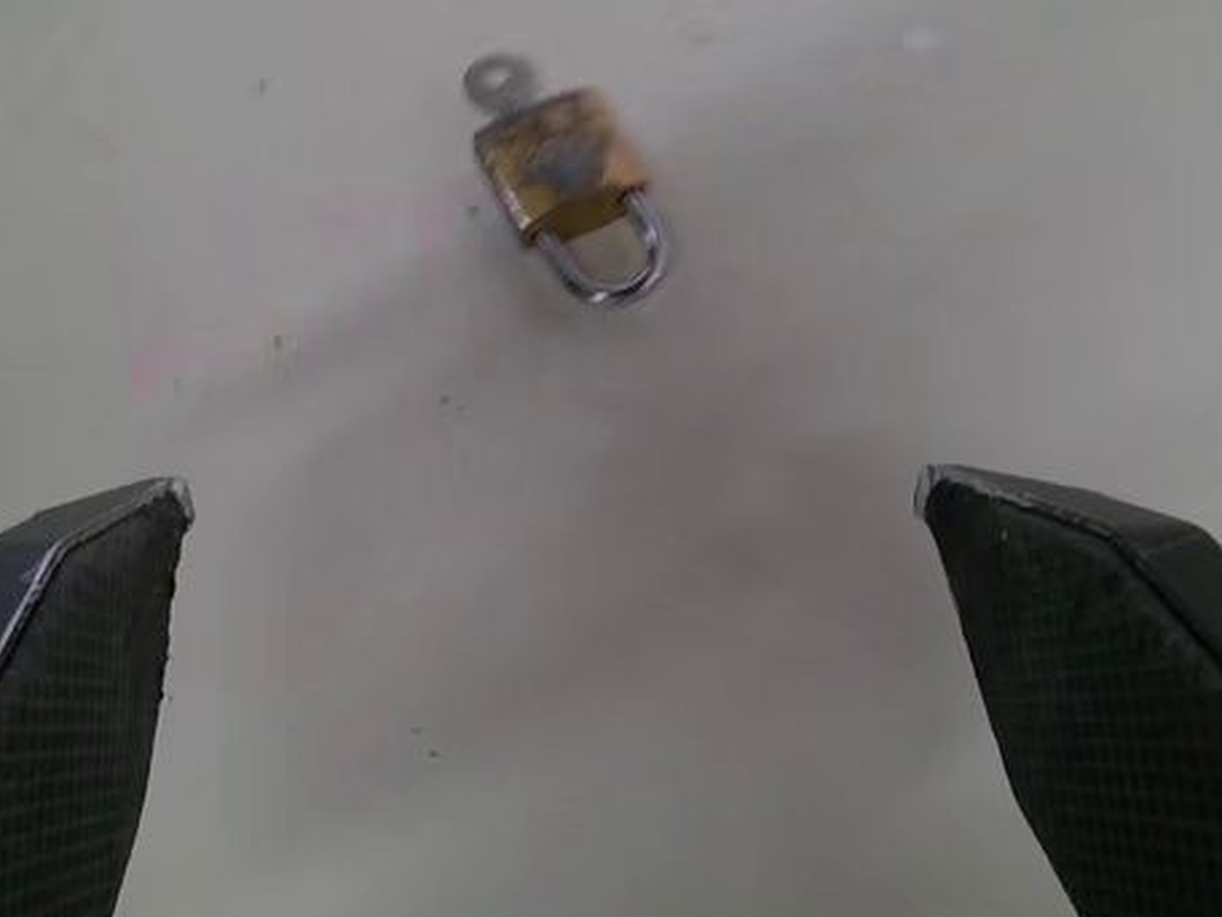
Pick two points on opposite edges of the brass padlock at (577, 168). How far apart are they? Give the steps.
Physical span ~ 2.3 cm
Edges: (504, 210), (628, 141)
Span in pixels = sqrt((628 - 504)**2 + (210 - 141)**2) = 142 px
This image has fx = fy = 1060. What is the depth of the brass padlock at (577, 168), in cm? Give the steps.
Depth = focal length * physical span / span in pixels = 1060 * 2.3 / 142 = 17.2 cm
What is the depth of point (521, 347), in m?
0.164
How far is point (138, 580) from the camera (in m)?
0.087
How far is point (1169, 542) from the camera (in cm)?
7.2
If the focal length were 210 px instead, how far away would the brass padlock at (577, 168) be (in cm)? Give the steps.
Depth = focal length * physical span / span in pixels = 210 * 2.3 / 142 = 3.4 cm
